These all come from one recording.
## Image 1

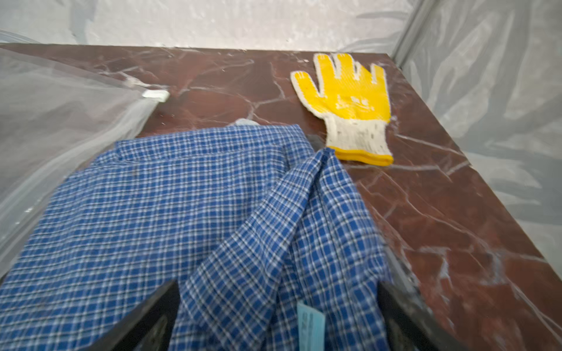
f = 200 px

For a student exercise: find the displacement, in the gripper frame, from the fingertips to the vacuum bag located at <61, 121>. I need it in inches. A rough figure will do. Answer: Left 10 inches; up 1 inch; forward 7 inches
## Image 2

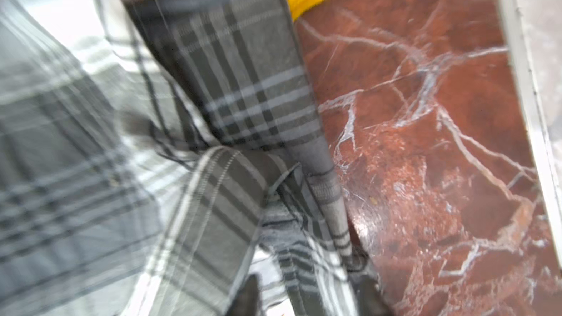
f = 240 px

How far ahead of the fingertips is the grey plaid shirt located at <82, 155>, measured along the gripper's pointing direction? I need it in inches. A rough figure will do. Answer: About 2 inches
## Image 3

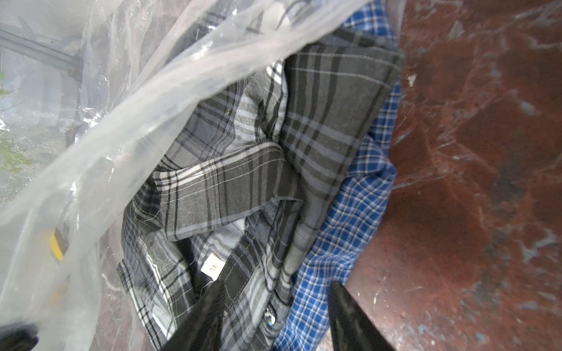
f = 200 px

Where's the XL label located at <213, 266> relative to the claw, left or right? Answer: Left
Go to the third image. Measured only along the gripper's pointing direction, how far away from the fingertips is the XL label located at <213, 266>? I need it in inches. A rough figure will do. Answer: About 2 inches
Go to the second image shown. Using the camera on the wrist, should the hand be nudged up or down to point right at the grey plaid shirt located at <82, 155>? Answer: Up
